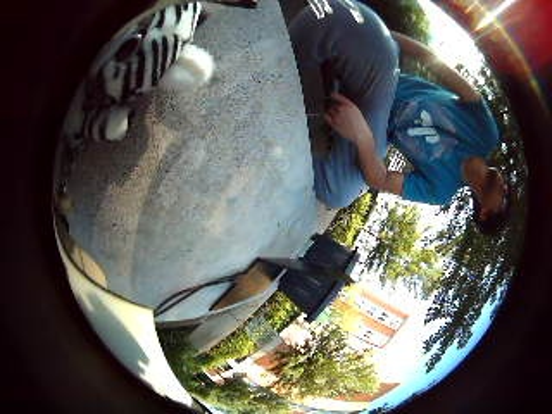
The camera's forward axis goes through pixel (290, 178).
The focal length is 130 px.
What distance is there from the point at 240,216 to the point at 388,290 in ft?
19.140

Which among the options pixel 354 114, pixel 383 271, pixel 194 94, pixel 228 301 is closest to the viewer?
pixel 194 94

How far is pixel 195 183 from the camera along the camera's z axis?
124mm

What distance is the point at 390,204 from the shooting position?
13.911ft

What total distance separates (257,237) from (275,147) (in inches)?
7.65

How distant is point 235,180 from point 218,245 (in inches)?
4.63

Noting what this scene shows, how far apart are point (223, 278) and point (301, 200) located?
282 millimetres

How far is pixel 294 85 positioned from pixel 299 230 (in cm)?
46.1

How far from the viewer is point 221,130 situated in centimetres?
12.0

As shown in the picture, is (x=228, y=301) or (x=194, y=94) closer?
(x=194, y=94)

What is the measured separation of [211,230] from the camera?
0.548 feet

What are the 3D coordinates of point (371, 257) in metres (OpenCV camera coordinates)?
(3.122, 2.490, 3.980)

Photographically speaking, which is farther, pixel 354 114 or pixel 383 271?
pixel 383 271

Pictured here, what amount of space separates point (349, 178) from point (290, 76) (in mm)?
377

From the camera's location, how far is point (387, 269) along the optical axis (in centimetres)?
344.8

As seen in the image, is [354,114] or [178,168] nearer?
[178,168]

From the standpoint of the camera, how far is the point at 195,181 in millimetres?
123

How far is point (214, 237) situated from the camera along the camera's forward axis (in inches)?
6.98

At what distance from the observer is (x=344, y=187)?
448 millimetres

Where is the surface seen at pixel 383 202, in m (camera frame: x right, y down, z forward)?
(3.786, 0.455, 4.401)

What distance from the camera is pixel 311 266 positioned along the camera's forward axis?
13.46 inches

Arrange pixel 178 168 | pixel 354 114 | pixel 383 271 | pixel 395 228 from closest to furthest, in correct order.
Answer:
1. pixel 178 168
2. pixel 354 114
3. pixel 383 271
4. pixel 395 228

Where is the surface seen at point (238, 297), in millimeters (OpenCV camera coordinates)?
(-166, 358, 341)
